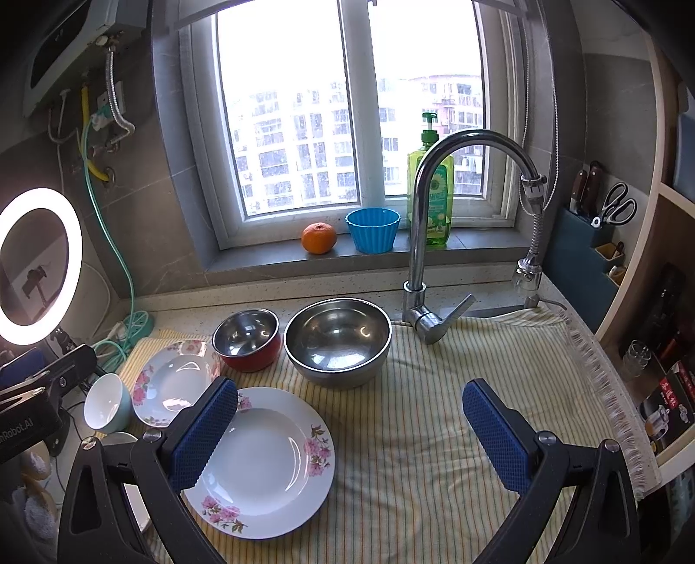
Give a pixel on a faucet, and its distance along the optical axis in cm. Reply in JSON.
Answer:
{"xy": [419, 243], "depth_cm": 35.8}

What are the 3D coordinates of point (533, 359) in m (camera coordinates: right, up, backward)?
(0.293, -0.091, -0.349)

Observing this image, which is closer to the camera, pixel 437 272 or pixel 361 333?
pixel 361 333

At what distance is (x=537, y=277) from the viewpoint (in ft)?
1.121

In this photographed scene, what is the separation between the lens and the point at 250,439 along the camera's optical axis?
11.77 inches

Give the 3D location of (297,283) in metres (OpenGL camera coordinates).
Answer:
(-0.110, 0.040, -0.565)

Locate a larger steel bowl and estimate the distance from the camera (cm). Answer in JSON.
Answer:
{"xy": [339, 341], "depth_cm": 39.1}

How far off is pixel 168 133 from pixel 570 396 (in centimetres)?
85.0

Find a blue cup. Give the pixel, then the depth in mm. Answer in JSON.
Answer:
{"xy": [374, 230], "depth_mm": 494}

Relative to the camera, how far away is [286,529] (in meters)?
0.199

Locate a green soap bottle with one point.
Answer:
[435, 195]

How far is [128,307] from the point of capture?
585 mm

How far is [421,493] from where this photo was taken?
235 mm

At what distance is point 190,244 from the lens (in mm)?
506

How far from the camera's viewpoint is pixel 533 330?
0.397m

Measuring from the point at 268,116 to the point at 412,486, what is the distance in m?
0.712

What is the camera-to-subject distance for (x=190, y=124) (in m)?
0.430

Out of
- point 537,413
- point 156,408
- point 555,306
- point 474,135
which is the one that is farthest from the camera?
point 555,306

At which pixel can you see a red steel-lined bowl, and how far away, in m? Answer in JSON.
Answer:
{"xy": [248, 339], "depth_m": 0.423}

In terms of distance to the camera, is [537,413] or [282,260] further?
[282,260]

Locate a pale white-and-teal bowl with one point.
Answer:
(107, 404)

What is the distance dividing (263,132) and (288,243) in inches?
10.93

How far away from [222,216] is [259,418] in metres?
0.497
